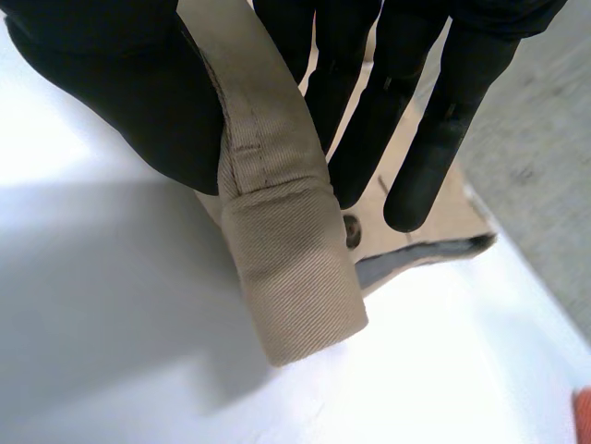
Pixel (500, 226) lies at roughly 572 mm from the camera.
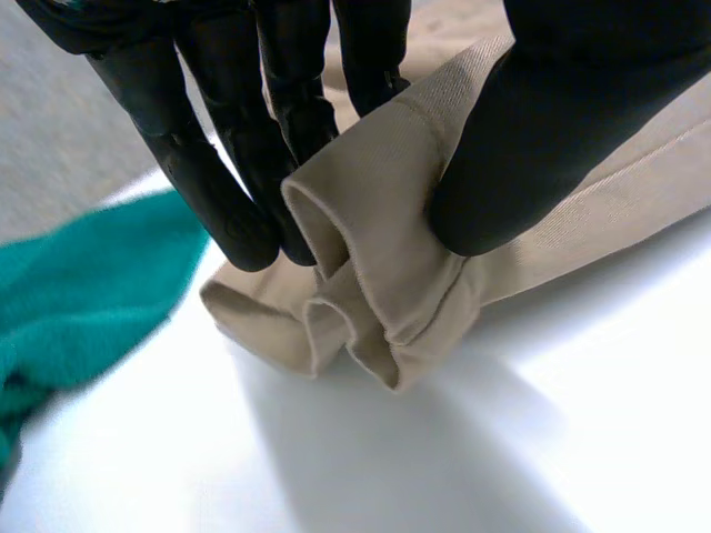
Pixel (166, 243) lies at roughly 333 mm from the camera.
